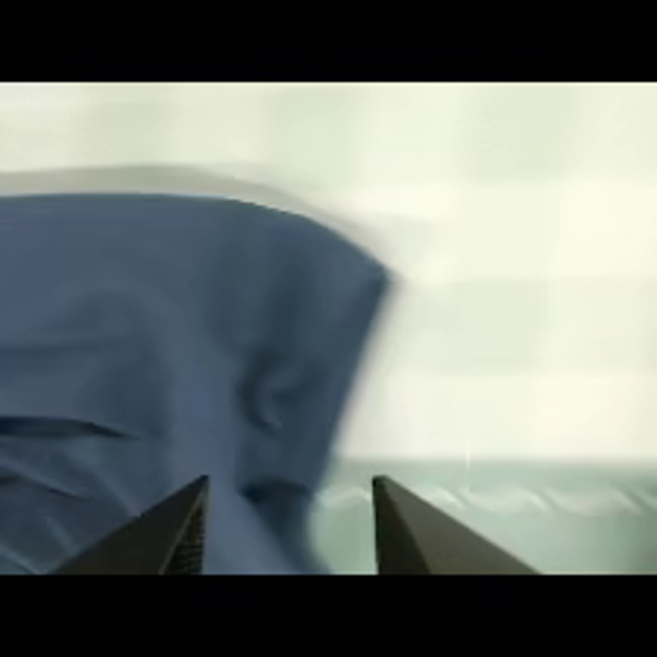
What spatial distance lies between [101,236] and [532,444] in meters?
0.213

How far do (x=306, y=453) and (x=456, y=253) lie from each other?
113mm

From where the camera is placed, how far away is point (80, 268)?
30.8 cm

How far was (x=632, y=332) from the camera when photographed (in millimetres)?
276

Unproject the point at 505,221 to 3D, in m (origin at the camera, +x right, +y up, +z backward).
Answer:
(0.090, 0.059, -0.274)

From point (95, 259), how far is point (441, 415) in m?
0.171

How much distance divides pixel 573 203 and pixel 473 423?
10.0 centimetres

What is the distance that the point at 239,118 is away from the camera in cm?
28.5

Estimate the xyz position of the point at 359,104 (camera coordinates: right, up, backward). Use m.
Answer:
(0.030, 0.106, -0.274)

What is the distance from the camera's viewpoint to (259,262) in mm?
298

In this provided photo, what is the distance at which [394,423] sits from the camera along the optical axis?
1.003 ft

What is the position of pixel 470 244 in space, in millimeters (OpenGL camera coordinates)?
(77, 50, -280)

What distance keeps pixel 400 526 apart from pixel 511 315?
0.149 m

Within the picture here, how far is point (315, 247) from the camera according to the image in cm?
29.1

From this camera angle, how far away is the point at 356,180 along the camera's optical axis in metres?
0.282

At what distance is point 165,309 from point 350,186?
0.099 metres

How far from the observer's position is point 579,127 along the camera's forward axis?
260mm

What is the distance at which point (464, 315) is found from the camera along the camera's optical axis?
0.287 metres
